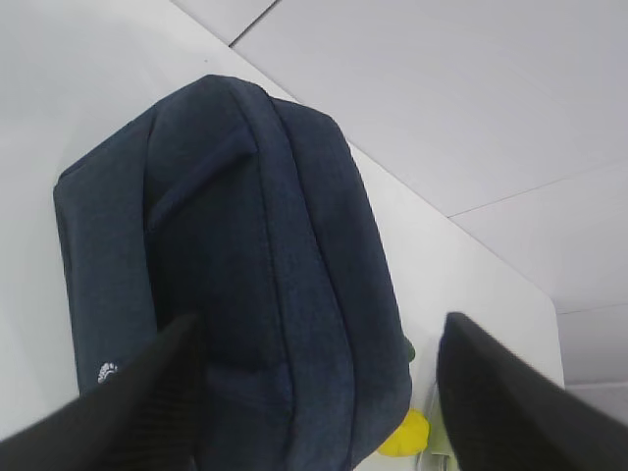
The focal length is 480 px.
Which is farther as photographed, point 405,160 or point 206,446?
point 405,160

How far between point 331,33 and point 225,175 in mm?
302

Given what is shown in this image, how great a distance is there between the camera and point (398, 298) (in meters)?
0.578

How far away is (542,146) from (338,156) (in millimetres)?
382

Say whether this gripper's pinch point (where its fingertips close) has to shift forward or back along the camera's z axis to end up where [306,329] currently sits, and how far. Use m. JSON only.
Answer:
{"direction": "forward", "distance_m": 0.092}

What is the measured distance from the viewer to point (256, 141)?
0.225 m

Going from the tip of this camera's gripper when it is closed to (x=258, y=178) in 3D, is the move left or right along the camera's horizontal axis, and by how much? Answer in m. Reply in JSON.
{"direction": "left", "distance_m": 0.028}

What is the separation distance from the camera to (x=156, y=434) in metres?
0.086

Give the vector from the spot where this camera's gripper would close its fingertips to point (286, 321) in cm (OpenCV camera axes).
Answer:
(-1.4, 1.2, 8.6)

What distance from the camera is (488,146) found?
0.576 meters

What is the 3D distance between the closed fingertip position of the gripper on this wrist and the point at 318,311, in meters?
0.102

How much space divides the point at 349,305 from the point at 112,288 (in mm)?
132

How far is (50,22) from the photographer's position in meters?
0.373

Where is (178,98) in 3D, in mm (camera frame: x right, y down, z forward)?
(-73, -65, 262)

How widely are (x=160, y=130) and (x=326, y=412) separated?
0.165 metres

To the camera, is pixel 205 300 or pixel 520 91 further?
pixel 520 91

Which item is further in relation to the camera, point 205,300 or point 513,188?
point 513,188

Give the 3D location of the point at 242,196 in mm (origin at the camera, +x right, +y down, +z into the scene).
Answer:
(-33, -11, 225)

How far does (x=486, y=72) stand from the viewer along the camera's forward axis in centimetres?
48.9

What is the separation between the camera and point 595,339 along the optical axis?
0.993 meters

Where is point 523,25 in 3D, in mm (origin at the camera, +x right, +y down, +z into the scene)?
(190, -176, 441)

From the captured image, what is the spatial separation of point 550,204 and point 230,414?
56.8 cm

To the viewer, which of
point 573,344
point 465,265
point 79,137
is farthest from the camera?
point 573,344

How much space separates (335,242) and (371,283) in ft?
0.096

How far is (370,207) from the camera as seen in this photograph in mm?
282

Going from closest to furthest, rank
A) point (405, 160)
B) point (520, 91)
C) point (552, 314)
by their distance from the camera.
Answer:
point (520, 91), point (405, 160), point (552, 314)

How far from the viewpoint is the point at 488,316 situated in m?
0.709
